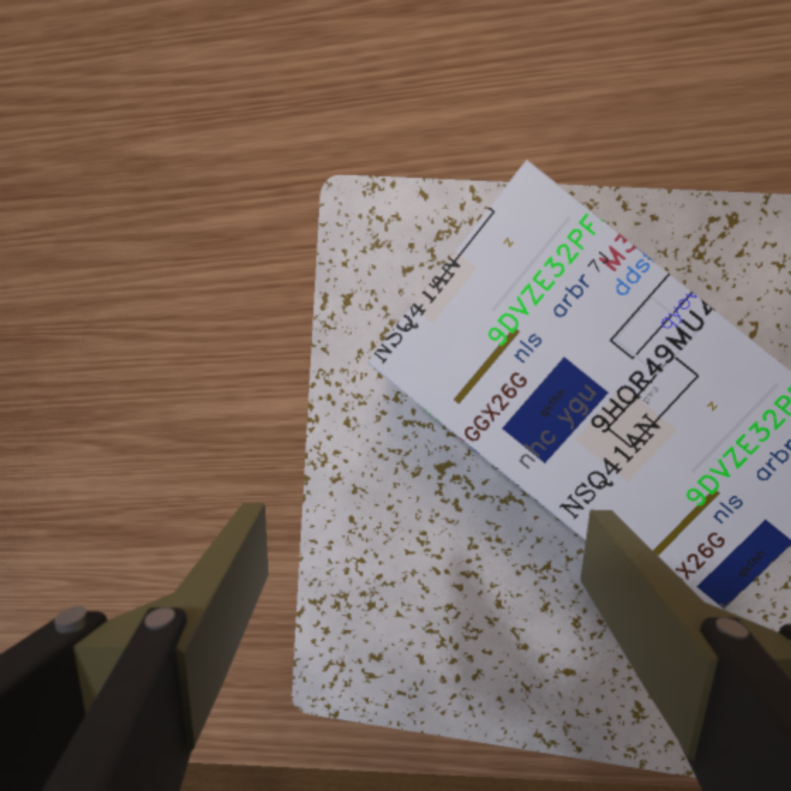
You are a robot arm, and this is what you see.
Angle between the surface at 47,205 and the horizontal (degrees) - 0 deg
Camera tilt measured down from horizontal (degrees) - 81 deg
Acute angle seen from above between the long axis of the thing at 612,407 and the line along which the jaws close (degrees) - 38 deg
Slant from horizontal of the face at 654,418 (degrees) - 0 deg
